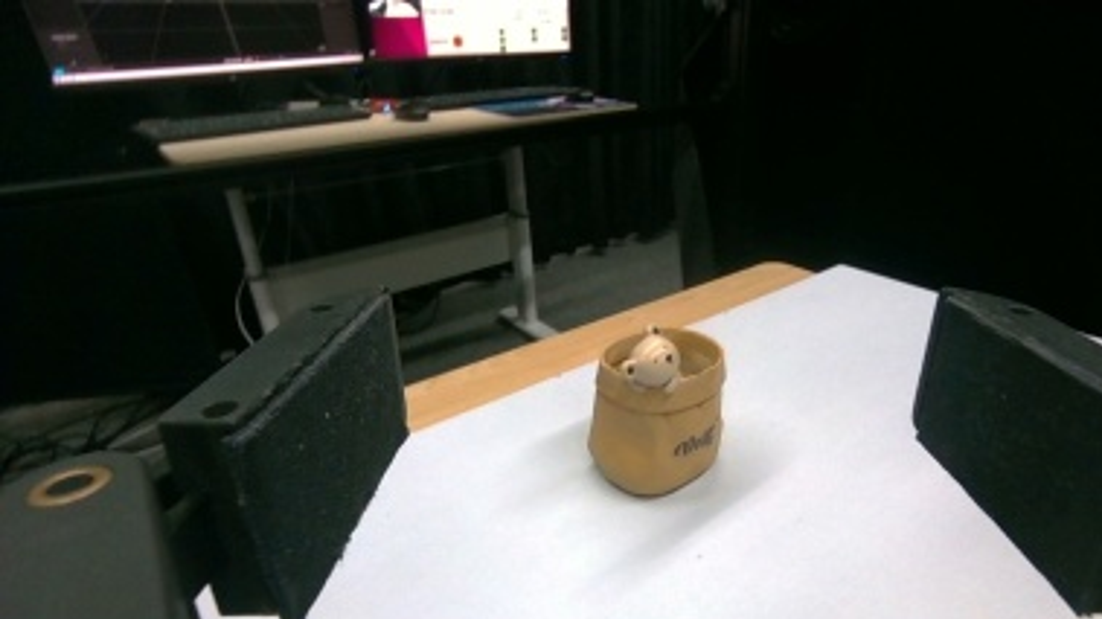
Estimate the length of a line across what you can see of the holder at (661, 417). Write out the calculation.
True span ≈ 7.7 cm
Edge pixels: (593, 404), (720, 420)
Span in pixels = √((720 − 593)² + (420 − 404)²) = 128 px
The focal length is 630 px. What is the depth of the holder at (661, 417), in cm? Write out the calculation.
Depth = focal length × true span / span in pixels = 630 × 7.7 / 128 = 37.9 cm
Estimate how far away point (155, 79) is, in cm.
124.9
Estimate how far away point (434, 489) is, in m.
0.396
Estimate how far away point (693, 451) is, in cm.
37.8
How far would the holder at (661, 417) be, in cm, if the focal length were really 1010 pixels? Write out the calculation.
Depth = focal length × true span / span in pixels = 1010 × 7.7 / 128 = 60.8 cm
